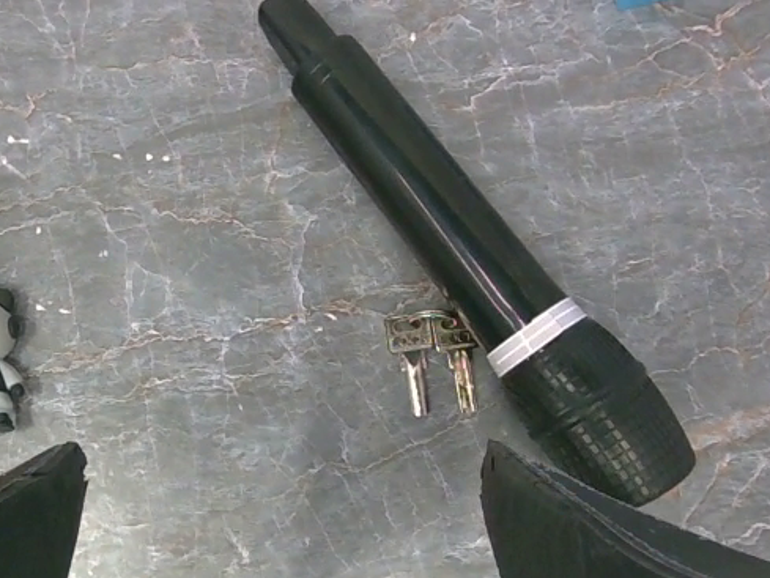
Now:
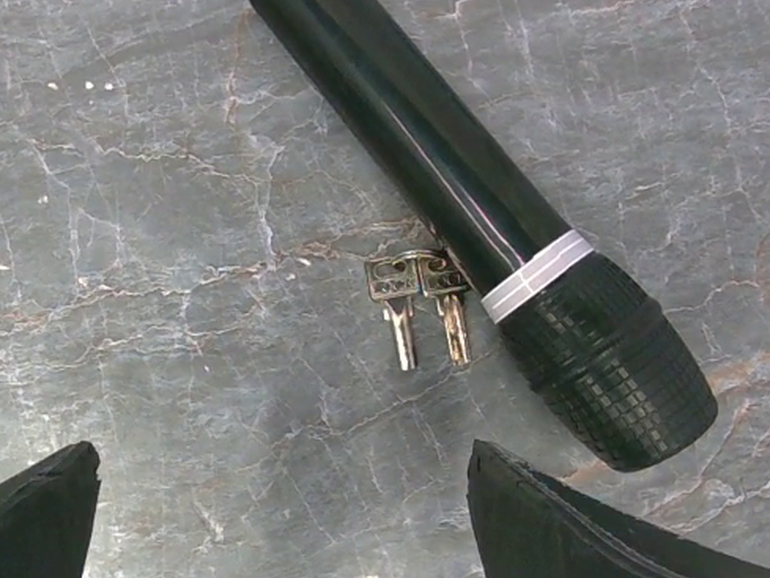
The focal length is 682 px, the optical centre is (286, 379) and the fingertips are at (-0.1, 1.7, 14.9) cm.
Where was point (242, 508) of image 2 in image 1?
[267, 534]
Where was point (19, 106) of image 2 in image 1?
[87, 172]
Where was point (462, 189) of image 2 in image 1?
[471, 258]
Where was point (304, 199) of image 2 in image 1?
[333, 261]
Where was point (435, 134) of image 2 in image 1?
[448, 210]
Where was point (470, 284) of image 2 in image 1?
[477, 341]
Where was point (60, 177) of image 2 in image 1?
[119, 234]
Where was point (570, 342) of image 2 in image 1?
[563, 395]
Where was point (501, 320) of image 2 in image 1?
[504, 374]
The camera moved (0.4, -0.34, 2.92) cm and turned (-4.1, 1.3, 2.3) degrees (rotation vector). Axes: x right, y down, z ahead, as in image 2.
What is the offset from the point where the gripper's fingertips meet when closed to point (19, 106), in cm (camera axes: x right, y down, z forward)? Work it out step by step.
In image 1: (87, 172)
Lens distortion: small
With the camera's turn undone = (87, 172) rotated by (4.1, -1.3, -2.3) degrees = (56, 125)
Shift in x = 56 - 19 = 37 px
Pixels from centre = 56 - 286 = -230 px
Depth = (focal length * move right - pixels from centre * move ahead) / shift = (682 * 0.4 - (-230) * 2.92) / 37 = (272.8 - (-671.6)) / 37 = 944.4 / 37 = 25.5 cm
Right of the camera = (x - centre x) * depth / focal length = (19 - 286) * 25.5 / 682 = -10.0 cm
Down from the camera = (y - centre y) * depth / focal length = (106 - 379) * 25.5 / 682 = -10.2 cm
Offset = (right, down, depth) - fingertips = (-10.0, -10.2, 25.5) - (-0.1, 1.7, 14.9) = (-9.9, -11.9, 10.6) cm
Between the fingers? no
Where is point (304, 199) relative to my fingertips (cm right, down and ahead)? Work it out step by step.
In image 1: (333, 261)
Lens distortion: small, but there's too little parallax to triangulate reliably
Depth by eye ~ 24.2 cm
Right of the camera = (x - centre x) * depth / focal length = (304 - 286) * 24.2 / 682 = 0.6 cm
Down from the camera = (y - centre y) * depth / focal length = (199 - 379) * 24.2 / 682 = -6.4 cm
Offset = (right, down, depth) - fingertips = (0.6, -6.4, 24.2) - (-0.1, 1.7, 14.9) = (0.7, -8.1, 9.3) cm
Between the fingers? no
